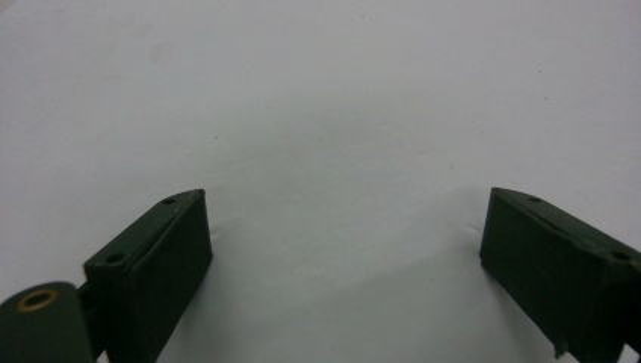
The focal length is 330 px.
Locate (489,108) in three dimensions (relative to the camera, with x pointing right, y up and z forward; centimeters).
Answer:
(7.7, 3.4, 14.9)

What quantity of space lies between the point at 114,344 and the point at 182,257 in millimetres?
23

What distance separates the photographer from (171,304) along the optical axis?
0.078 metres

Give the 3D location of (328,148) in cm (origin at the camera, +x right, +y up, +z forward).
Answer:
(0.3, 1.4, 14.0)

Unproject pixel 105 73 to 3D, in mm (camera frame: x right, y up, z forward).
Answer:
(-104, 52, 157)

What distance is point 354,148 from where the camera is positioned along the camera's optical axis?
0.461ft

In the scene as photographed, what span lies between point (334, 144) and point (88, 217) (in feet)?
0.340

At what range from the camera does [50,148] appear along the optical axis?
0.466 ft

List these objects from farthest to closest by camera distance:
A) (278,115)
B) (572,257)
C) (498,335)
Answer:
(278,115)
(498,335)
(572,257)

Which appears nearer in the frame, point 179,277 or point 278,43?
point 179,277

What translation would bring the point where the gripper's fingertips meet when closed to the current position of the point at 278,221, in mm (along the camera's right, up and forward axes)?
(-26, -8, 17)

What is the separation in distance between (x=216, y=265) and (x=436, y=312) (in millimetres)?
81

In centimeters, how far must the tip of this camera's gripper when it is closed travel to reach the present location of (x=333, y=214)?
1.9

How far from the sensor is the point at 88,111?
0.488 ft

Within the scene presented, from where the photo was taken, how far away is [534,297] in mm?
70

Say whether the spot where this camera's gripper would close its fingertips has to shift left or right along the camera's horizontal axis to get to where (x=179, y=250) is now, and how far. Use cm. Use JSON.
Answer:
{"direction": "left", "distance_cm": 4.5}

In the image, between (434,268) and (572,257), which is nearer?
(572,257)

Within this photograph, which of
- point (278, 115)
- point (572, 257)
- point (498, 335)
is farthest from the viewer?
point (278, 115)

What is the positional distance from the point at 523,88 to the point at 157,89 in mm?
172

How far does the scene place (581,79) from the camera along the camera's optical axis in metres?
0.154

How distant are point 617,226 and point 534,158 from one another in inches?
1.48

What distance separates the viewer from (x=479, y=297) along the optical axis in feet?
0.371

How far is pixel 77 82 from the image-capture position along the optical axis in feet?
0.510

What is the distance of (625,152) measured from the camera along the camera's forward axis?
0.139m

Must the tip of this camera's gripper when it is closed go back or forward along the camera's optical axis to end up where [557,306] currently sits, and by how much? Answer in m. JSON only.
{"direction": "back", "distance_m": 0.049}
